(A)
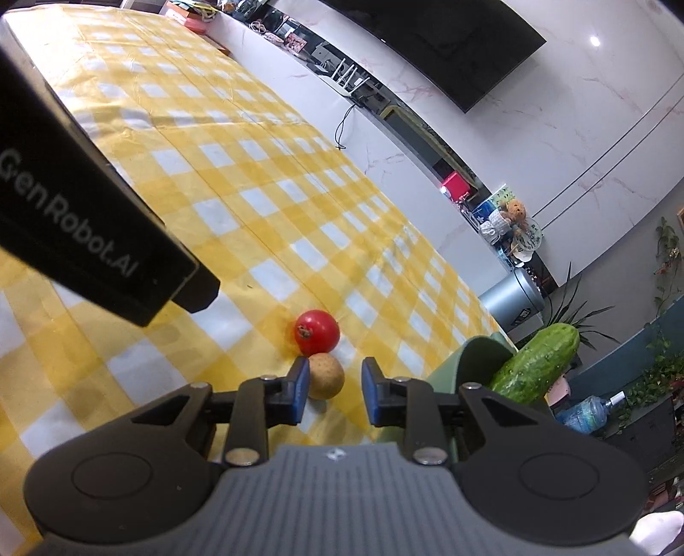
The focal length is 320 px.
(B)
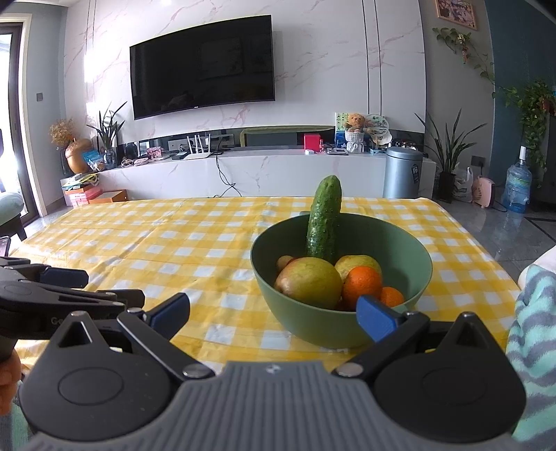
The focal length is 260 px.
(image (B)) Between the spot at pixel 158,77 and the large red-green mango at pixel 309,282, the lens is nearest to the large red-green mango at pixel 309,282.
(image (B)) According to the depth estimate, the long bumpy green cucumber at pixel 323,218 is 0.3 m from the camera.
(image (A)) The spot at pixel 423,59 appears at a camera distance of 1.4 m.
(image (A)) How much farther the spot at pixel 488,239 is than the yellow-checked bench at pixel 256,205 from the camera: 1.4 m.
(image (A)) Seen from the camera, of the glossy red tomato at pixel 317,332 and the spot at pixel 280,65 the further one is the spot at pixel 280,65.
